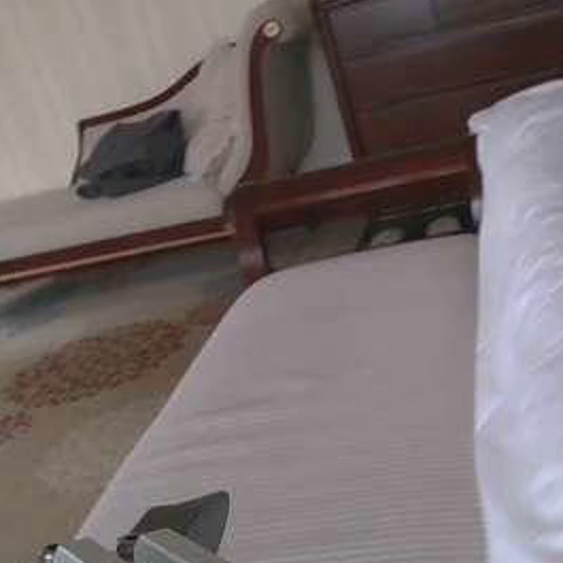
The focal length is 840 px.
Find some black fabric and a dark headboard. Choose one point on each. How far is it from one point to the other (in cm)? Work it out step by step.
Black fabric: pixel (139, 156), depth ≈ 298.7 cm
Dark headboard: pixel (430, 41), depth ≈ 280.5 cm
Difference in the image plane ≈ 108.4 cm
Depth difference = 298.7 - 280.5 = 18.2 cm
Distance = √(difference in the image plane² + depth difference²) = √(108.4² + 18.2²) = 109.9 cm
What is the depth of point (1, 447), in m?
2.187
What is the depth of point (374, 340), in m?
1.089
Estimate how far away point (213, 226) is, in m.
2.887
